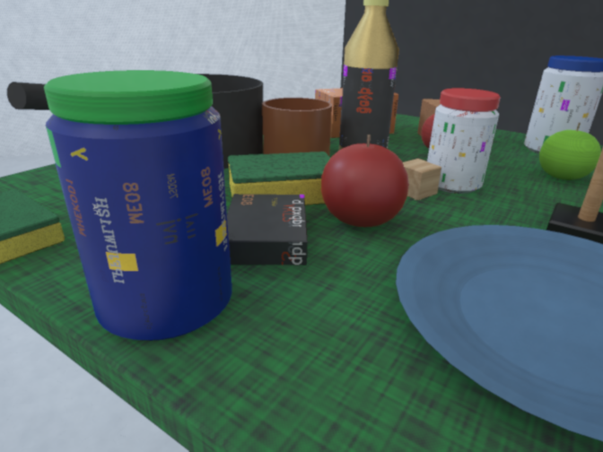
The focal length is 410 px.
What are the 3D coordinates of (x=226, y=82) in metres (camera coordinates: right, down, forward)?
(-0.113, -0.217, 0.628)

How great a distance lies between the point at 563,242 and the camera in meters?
0.341

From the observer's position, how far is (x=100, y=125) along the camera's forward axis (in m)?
0.194

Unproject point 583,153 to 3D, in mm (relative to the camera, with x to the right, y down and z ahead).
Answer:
(335, -86, 485)

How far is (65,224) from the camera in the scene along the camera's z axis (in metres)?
0.388

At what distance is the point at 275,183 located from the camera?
0.417 m

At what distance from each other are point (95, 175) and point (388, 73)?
41.8 centimetres

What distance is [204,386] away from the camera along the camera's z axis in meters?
0.224

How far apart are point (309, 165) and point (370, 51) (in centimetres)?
17.6

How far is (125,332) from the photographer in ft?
0.807

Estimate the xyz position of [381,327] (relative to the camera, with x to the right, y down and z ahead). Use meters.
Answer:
(0.052, 0.066, 0.269)

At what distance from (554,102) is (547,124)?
0.101 ft

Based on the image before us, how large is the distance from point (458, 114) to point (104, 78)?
0.348 meters

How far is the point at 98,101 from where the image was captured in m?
0.187

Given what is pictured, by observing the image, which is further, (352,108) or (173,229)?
(352,108)

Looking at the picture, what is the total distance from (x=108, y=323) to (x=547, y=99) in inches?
24.78

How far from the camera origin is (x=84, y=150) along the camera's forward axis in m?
0.195

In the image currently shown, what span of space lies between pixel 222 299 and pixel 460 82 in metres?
0.853

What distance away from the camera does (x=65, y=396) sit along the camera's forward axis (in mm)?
1170
